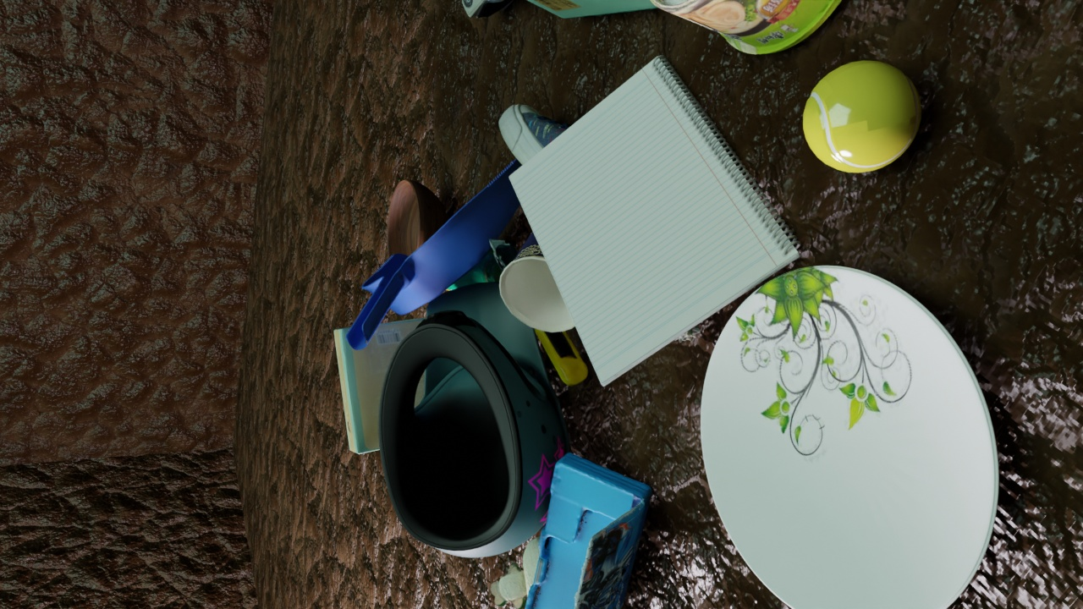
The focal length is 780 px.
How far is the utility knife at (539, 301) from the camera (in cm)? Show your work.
Opposite edges: (517, 254), (575, 385)
True size parallel to the image plane ≈ 14.6 cm
Size in the image = √((575 - 517)² + (385 - 254)²) = 143 px
Depth = focal length × true size / size in the image = 780 × 14.6 / 143 = 79.6 cm
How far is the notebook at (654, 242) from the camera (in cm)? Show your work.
Opposite edges: (570, 125), (702, 321)
True size parallel to the image plane ≈ 19.4 cm
Size in the image = √((702 - 570)² + (321 - 125)²) = 236 px
Depth = focal length × true size / size in the image = 780 × 19.4 / 236 = 64.1 cm
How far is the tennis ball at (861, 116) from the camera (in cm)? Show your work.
Opposite edges: (802, 116), (921, 116)
True size parallel to the image plane ≈ 7.1 cm
Size in the image = 921 - 802 = 119 px
Depth = focal length × true size / size in the image = 780 × 7.1 / 119 = 46.5 cm
